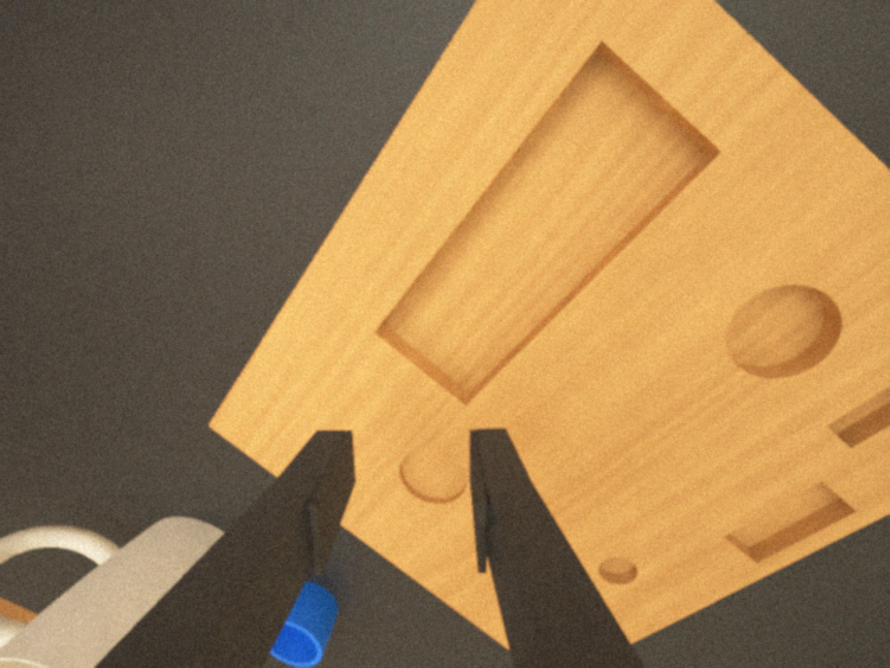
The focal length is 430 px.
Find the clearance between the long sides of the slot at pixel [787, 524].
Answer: 0.6 inches
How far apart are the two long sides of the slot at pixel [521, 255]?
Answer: 1.6 inches
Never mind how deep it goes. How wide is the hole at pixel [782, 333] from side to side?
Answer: 1.1 inches
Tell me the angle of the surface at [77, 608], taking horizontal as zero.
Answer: 87°
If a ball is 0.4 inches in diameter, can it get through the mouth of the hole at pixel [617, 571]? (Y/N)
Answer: Y
